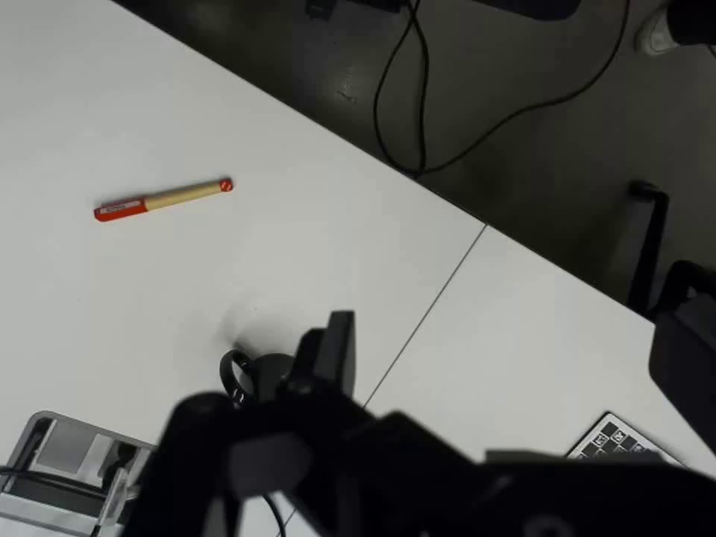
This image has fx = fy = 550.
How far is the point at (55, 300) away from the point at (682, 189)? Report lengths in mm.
1790 millimeters
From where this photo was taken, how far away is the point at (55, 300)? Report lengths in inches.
23 inches
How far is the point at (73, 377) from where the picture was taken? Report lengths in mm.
617 millimeters
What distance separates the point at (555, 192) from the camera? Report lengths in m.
1.66 meters
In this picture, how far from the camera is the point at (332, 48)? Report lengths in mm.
1461 millimeters
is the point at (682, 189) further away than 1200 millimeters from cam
Yes
